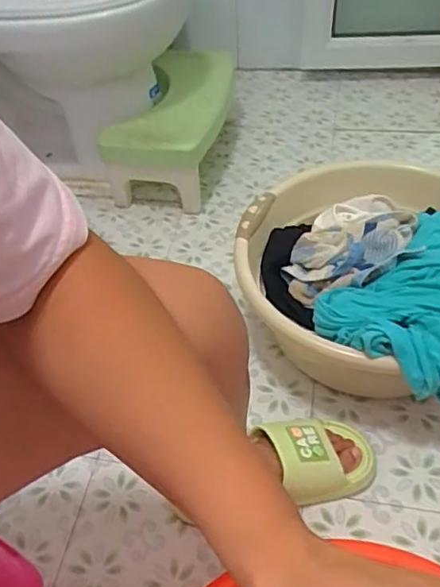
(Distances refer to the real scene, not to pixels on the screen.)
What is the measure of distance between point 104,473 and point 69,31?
0.844m

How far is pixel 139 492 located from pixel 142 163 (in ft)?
2.219

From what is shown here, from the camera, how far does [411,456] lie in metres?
0.803

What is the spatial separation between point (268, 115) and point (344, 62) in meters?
0.258

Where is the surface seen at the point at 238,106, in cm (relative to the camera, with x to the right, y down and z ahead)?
(5.2, -53.0, 160.5)

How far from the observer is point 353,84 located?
1.521m

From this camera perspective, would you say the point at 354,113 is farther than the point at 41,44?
Yes

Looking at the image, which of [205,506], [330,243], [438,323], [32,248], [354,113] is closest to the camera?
[205,506]

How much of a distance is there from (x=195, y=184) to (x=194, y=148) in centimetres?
8.9

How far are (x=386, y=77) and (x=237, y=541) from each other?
1.528 m

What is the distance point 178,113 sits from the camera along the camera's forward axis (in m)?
1.212

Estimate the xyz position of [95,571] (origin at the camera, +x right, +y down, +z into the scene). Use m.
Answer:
(-0.162, 0.361, 0.723)

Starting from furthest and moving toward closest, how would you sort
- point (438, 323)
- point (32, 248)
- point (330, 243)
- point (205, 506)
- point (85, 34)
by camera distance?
1. point (85, 34)
2. point (330, 243)
3. point (438, 323)
4. point (32, 248)
5. point (205, 506)

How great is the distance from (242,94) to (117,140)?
2.013 ft

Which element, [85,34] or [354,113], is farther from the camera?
[354,113]

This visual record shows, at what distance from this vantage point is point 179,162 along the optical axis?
1143 mm

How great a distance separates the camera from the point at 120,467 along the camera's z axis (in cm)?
81.9

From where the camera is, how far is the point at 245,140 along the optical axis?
1.436 meters

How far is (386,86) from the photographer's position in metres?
1.499

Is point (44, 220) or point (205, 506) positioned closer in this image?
point (205, 506)

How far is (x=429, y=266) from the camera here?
78.6cm

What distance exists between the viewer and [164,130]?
1.143 meters

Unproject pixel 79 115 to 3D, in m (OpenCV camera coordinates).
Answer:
(-0.295, -0.372, 1.170)
